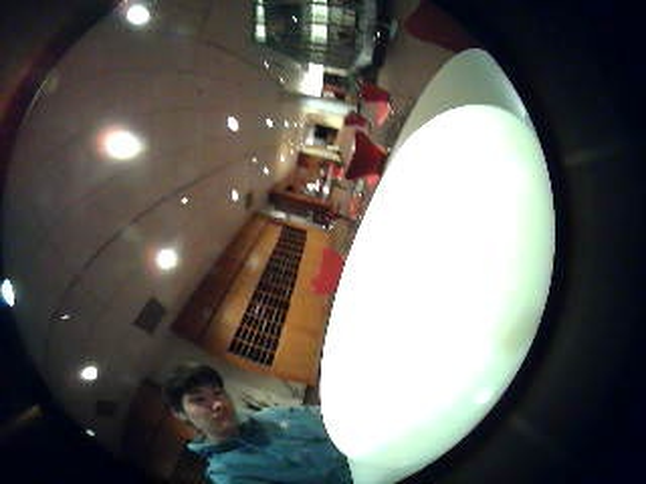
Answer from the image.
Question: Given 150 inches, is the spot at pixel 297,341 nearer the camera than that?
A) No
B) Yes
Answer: B) Yes

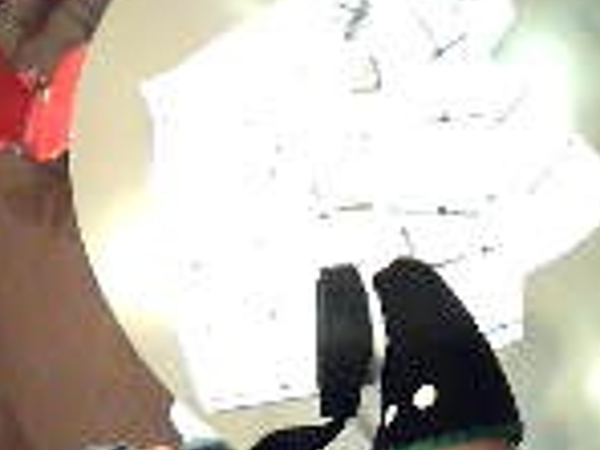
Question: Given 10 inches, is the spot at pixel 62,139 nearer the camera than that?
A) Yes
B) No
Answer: B) No

